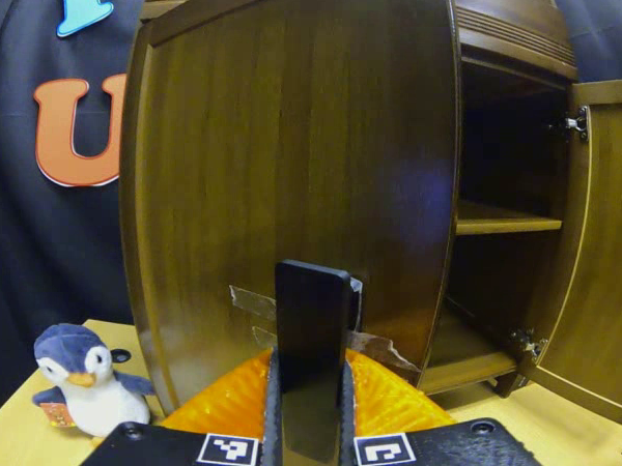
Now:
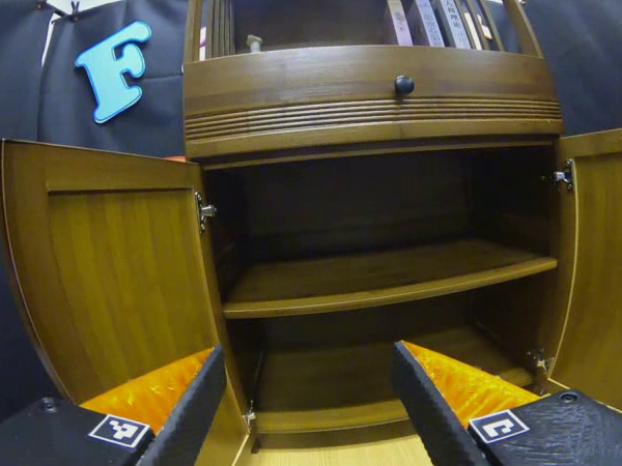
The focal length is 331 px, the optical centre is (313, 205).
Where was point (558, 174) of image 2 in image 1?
[569, 122]
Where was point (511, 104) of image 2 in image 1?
[526, 35]
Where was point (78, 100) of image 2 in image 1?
[46, 15]
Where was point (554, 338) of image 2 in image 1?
[549, 315]
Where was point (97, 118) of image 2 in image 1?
[60, 32]
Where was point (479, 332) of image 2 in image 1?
[448, 310]
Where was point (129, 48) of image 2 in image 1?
out of view
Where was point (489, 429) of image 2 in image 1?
on the gripper
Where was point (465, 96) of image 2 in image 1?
[480, 13]
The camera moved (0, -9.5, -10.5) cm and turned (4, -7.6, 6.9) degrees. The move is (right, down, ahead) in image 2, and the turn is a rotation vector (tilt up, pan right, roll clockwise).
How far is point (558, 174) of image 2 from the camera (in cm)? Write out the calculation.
Same point in image 1: (569, 122)
Lens distortion: too large to triangulate
Depth by eye ≈ 39.7 cm
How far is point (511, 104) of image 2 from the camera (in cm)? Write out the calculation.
Same point in image 1: (526, 35)
Lens distortion: too large to triangulate
Depth by eye ≈ 38.9 cm
